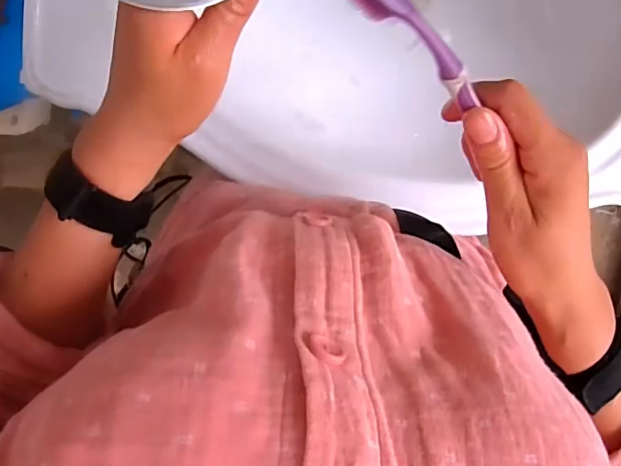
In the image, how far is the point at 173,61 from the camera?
22.6cm

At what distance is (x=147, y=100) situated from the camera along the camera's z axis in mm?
238

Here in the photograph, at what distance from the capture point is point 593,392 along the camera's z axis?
269 mm

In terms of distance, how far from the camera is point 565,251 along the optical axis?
0.822 ft

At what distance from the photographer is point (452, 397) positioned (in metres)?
0.192

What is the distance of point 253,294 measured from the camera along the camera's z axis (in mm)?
222

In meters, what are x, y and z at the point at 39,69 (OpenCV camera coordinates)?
(-0.222, -0.144, 0.423)

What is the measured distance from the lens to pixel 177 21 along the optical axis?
22.0cm

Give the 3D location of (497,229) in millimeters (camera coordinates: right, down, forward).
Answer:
(89, -3, 258)

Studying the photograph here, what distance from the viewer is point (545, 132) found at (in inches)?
9.30

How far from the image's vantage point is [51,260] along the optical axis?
0.871 ft
